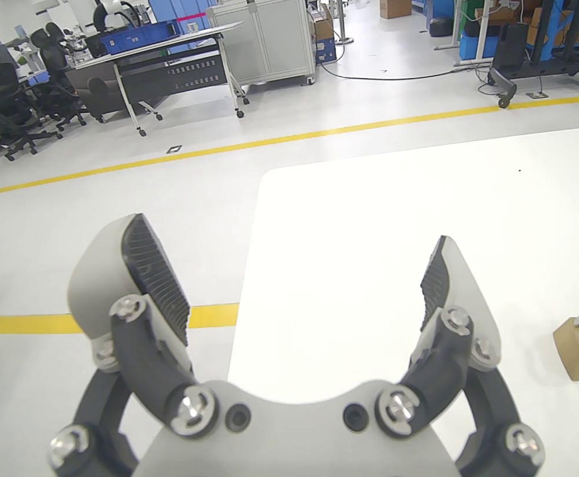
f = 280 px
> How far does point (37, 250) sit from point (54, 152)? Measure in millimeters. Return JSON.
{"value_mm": 1861}
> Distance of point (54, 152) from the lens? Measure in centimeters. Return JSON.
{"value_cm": 294}
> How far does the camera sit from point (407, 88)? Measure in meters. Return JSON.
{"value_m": 2.33}
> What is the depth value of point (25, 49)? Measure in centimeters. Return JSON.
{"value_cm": 315}
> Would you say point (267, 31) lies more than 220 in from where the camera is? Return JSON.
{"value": false}
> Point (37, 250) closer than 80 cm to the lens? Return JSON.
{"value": false}
